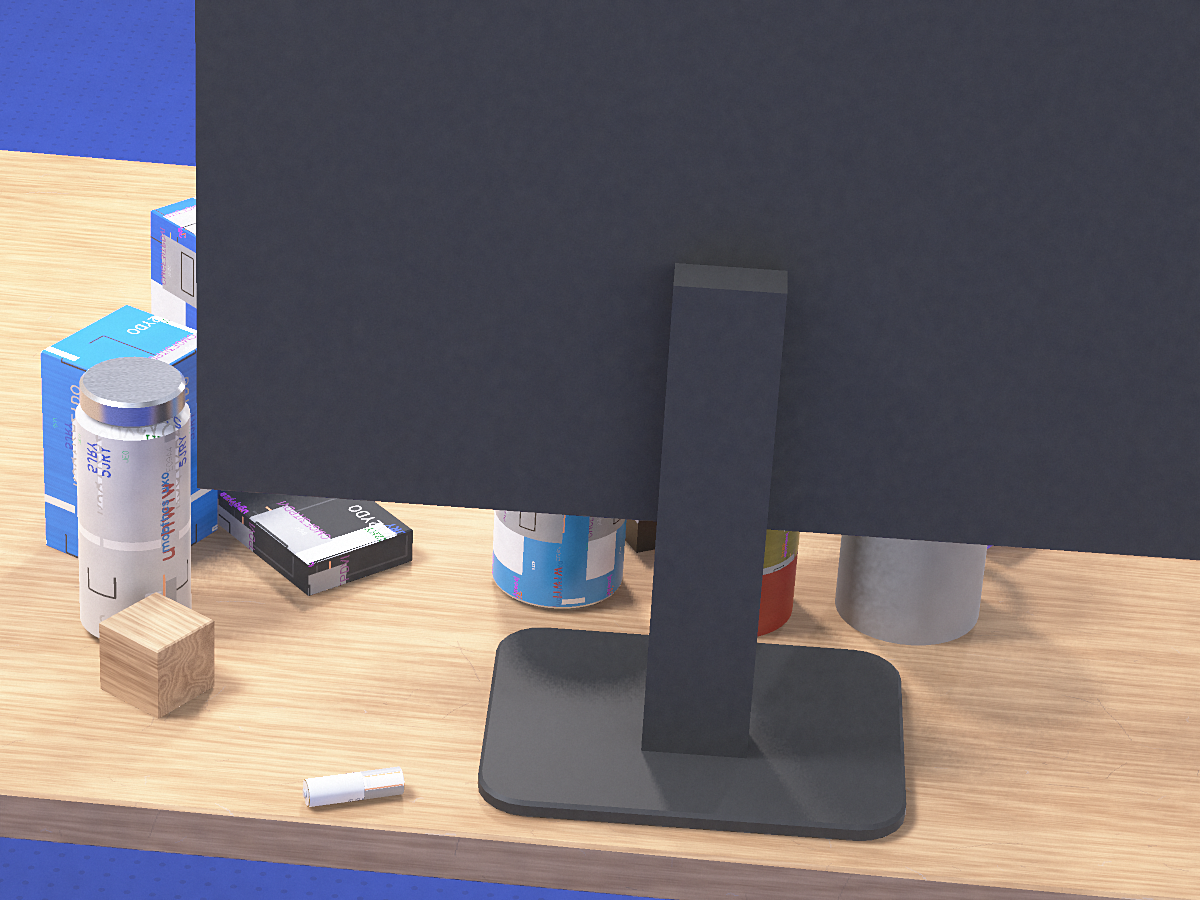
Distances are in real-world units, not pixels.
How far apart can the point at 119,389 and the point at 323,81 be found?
24.7 cm

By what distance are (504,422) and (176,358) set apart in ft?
0.82

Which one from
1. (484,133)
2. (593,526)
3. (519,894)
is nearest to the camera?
(484,133)

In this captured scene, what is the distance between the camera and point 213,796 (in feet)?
5.86

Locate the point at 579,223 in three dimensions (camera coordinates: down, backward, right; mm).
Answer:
(-110, -1709, -10)

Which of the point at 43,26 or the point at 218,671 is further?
the point at 43,26

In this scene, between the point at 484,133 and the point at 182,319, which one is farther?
the point at 182,319

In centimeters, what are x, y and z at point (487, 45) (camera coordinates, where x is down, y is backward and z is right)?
(-19.2, -166.7, -5.3)

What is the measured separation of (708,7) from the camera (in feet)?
5.42

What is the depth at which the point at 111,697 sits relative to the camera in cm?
186.0

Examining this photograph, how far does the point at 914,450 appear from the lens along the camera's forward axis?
1.76 metres

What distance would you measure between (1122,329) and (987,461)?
0.321ft

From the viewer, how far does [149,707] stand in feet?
6.05

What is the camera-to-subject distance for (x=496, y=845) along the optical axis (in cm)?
177.0

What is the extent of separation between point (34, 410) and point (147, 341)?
0.21 metres

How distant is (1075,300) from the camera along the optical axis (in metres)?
1.72

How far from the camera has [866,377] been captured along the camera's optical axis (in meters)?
1.74
